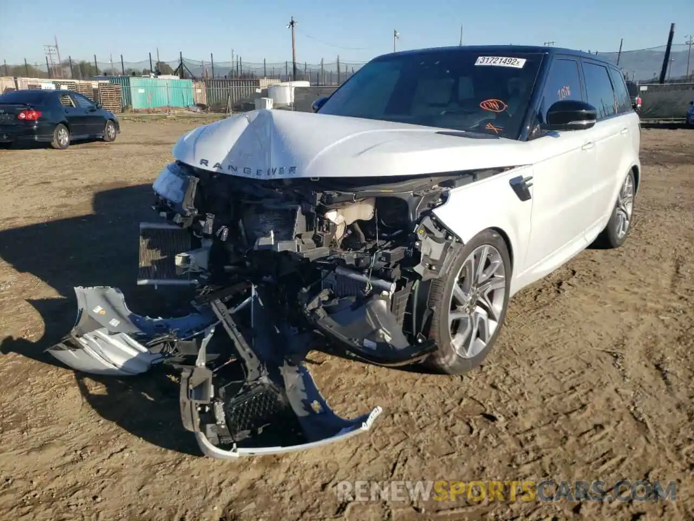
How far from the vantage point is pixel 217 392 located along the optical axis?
9.22ft

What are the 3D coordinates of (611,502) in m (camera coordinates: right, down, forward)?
(1.14, 1.04, 2.43)

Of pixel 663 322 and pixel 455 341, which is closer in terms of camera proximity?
pixel 455 341

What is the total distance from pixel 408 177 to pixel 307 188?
57 cm

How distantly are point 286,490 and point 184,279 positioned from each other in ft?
5.47

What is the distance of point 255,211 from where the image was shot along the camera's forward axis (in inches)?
134

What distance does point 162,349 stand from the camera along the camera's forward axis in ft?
10.4

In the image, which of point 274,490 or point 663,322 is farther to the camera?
point 663,322

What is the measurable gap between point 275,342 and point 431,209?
3.68 ft

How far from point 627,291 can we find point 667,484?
2.51m

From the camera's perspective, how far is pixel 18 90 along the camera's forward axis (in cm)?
1398

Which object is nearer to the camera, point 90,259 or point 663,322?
point 663,322

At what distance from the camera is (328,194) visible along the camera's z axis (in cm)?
301

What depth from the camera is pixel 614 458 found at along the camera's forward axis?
8.82 feet

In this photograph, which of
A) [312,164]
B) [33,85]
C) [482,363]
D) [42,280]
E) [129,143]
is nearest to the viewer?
[312,164]

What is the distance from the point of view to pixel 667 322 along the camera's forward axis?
415cm

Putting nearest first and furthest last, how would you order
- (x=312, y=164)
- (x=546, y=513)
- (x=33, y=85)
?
(x=546, y=513)
(x=312, y=164)
(x=33, y=85)

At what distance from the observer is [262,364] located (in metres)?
2.96

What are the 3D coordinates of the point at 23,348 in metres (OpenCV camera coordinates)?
(-2.14, 0.58, 3.72)

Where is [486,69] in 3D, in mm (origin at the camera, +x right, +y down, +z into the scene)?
(1037, -1421, 4195)

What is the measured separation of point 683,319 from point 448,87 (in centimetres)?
248

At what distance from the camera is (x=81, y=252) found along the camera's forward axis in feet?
18.2

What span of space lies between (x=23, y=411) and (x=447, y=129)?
313cm
